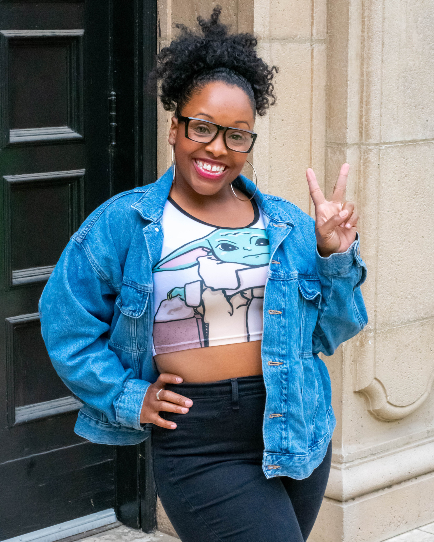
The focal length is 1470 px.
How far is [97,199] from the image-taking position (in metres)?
6.52

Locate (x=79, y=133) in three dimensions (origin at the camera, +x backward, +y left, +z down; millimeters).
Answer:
(-6319, 589, -591)

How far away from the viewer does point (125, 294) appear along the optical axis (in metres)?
4.11

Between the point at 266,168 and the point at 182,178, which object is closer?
the point at 182,178

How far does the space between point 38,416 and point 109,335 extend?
210cm

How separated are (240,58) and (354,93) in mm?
2241

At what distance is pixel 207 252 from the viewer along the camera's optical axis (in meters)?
4.13

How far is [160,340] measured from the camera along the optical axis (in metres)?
4.24

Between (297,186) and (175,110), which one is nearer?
(175,110)

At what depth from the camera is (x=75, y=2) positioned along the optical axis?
20.2 ft

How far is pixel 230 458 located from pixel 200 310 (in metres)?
0.43

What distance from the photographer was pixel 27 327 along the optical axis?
6266mm

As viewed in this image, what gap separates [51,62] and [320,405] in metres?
2.25

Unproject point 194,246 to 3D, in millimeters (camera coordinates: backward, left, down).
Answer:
(-4148, 62, -70)

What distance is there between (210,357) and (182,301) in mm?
183

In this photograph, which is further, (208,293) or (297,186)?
(297,186)

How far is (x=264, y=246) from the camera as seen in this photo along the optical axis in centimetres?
433

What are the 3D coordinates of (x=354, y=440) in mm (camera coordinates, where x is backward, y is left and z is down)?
(-6911, -643, 795)

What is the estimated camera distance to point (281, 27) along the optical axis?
20.5 ft

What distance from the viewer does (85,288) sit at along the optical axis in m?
4.14

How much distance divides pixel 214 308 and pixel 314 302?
1.32ft
